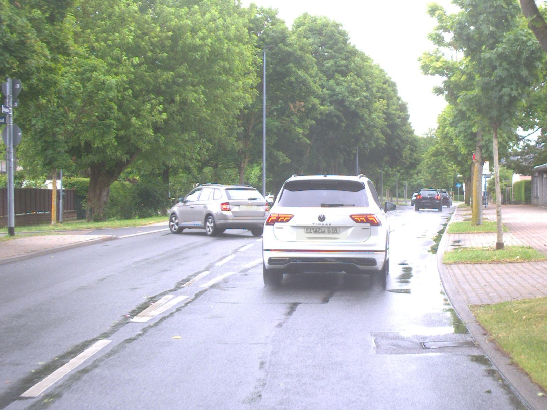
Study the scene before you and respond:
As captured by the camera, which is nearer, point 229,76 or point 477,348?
point 477,348

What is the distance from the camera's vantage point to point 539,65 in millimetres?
23112

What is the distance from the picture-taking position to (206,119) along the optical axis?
53825 millimetres

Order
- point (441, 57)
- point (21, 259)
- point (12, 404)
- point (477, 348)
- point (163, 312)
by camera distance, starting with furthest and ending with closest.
1. point (441, 57)
2. point (21, 259)
3. point (163, 312)
4. point (477, 348)
5. point (12, 404)

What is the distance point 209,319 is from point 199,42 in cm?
3834

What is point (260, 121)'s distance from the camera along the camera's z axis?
214 ft

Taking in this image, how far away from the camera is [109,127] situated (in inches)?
1751

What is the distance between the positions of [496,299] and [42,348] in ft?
21.2

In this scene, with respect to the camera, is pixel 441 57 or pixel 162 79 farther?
pixel 162 79

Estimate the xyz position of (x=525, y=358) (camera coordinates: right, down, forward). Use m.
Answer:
(2.10, 1.27, 9.71)

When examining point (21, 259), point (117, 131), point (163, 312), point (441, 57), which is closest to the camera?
point (163, 312)

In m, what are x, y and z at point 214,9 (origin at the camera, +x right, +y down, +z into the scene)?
(-2.64, -8.66, 52.24)

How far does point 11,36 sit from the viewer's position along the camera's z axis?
21444 mm

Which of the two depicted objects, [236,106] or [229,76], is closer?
[229,76]

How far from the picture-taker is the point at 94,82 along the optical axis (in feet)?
146

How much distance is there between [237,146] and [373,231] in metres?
49.5

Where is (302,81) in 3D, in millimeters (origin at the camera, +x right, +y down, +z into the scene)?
(1585, -6638, 63389)

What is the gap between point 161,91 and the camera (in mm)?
49869

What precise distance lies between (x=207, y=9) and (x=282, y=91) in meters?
15.3

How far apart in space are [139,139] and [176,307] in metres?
37.7

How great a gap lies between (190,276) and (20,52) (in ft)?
19.2

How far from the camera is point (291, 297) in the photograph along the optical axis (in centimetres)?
1584

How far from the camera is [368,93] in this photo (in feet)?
238
